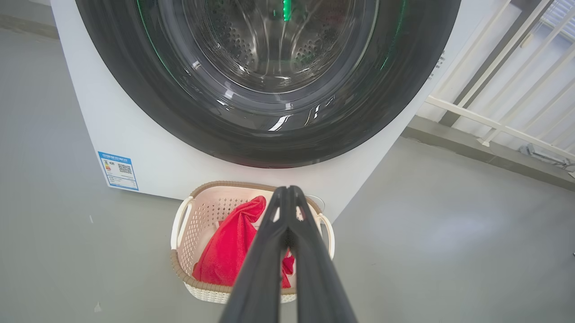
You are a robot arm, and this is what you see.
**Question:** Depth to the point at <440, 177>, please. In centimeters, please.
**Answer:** 115.4 centimeters

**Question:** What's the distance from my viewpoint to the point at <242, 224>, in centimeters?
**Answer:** 43.8 centimeters

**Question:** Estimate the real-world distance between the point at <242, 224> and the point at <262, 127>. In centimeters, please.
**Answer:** 19.8 centimeters

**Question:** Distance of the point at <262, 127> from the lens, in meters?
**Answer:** 0.394 meters

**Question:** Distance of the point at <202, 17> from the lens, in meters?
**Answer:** 0.338 meters

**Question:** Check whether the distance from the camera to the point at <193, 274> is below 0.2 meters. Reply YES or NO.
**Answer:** NO

